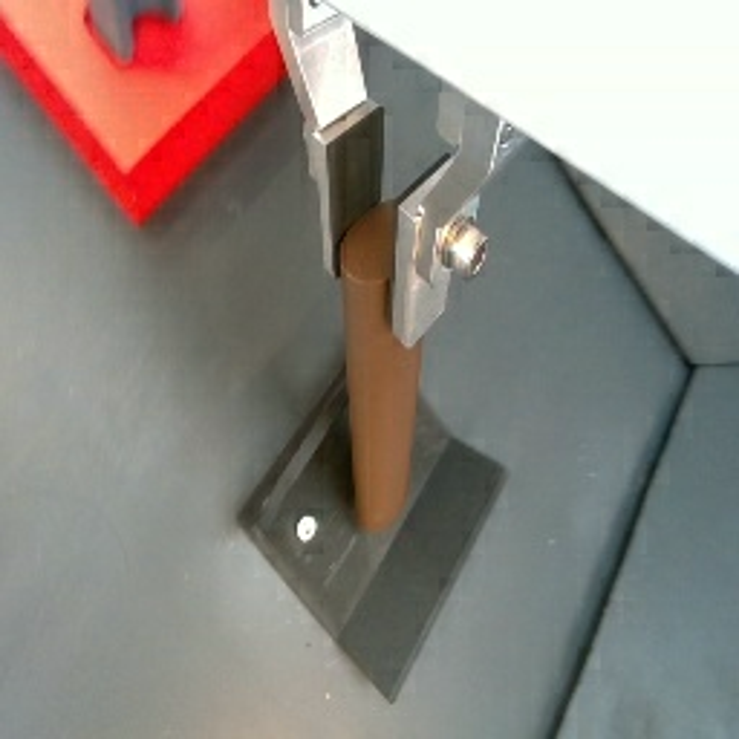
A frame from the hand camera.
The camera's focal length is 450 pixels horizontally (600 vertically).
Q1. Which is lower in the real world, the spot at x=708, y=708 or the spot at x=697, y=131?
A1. spot at x=708, y=708

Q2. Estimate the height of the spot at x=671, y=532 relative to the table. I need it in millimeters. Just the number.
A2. 24

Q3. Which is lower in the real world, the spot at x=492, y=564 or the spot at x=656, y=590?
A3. spot at x=492, y=564

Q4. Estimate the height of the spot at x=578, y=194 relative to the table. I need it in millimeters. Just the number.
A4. 0

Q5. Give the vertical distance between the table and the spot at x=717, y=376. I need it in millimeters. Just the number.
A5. 20

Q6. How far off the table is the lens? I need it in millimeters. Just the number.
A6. 266

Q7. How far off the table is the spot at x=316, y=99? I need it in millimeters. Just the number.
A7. 159

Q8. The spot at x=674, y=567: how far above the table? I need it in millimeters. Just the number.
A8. 29

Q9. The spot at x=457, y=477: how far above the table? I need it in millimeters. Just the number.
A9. 20

